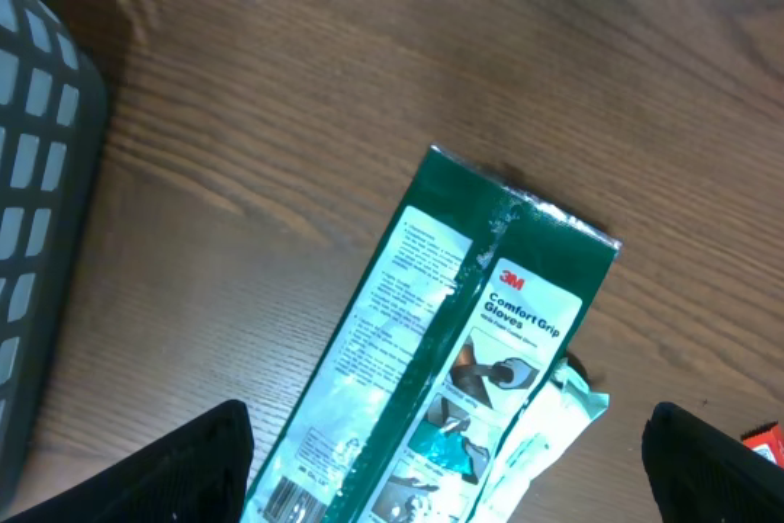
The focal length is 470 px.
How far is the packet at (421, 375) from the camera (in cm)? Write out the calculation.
True size ≈ 12.9 cm
Endpoints: (336, 330), (513, 424)
Apparent size = √((513 − 336)² + (424 − 330)²) = 200 px
Distance from the camera = focal length × true size ÷ apparent size = 470 × 12.9 ÷ 200 = 30.3 cm
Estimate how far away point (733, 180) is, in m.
0.333
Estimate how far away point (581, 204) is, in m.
0.326
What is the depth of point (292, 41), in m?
0.308
